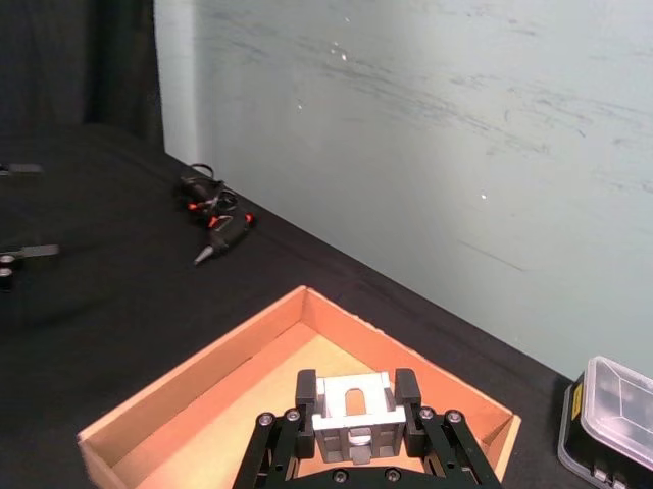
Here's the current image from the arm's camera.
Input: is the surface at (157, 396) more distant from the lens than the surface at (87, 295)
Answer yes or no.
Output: no
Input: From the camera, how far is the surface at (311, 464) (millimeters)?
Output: 262 mm
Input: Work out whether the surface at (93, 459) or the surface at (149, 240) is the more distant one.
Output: the surface at (149, 240)
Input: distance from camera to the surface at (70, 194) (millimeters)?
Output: 495 mm
